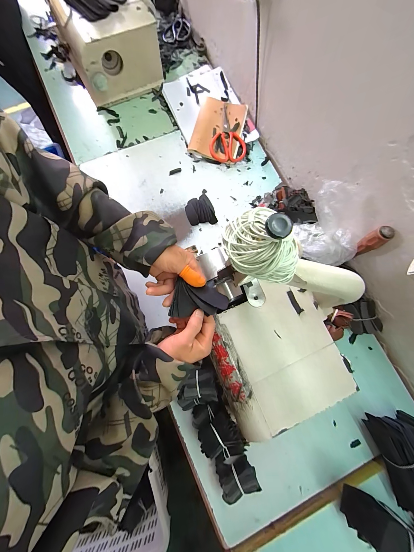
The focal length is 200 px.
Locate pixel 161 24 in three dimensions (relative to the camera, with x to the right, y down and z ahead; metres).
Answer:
(-0.157, -0.875, 0.711)

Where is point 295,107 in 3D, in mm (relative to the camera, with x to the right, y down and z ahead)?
(220, -418, 505)

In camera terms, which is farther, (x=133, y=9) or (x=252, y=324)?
(x=133, y=9)

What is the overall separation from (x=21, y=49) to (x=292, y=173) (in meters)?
0.95

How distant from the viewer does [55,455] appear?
0.17 m

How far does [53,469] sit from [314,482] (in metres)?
0.55

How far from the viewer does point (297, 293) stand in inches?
15.38

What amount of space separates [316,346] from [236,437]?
232 mm

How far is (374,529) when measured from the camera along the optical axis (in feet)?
1.20

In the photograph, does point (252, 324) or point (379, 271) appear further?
point (379, 271)

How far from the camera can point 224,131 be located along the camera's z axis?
61.3cm

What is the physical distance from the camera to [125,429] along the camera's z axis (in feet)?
0.89

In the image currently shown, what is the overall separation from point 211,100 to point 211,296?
0.66 metres

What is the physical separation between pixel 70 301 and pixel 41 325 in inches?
2.37

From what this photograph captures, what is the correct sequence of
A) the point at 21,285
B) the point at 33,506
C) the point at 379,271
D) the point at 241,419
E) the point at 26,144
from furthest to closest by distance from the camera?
1. the point at 379,271
2. the point at 241,419
3. the point at 26,144
4. the point at 21,285
5. the point at 33,506

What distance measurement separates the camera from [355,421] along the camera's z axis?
18.94 inches

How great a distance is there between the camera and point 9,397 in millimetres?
157

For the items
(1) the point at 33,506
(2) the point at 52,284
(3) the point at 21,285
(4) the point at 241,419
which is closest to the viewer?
(1) the point at 33,506

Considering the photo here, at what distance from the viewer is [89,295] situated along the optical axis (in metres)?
0.28

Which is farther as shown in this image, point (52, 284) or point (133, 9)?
point (133, 9)

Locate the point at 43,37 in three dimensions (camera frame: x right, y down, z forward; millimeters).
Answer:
(-532, -778, 667)

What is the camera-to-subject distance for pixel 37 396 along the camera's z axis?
0.17 meters

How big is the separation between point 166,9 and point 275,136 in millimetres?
651
